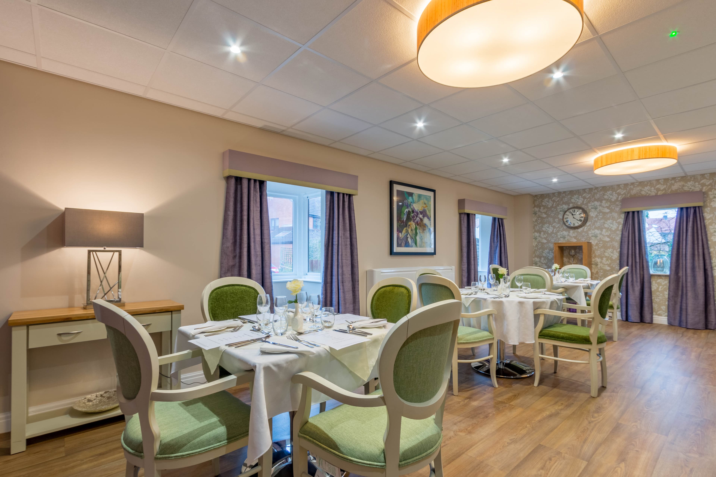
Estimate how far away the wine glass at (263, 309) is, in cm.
207.8
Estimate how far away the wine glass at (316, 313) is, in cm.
218.9
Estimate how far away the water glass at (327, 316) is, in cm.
229.1
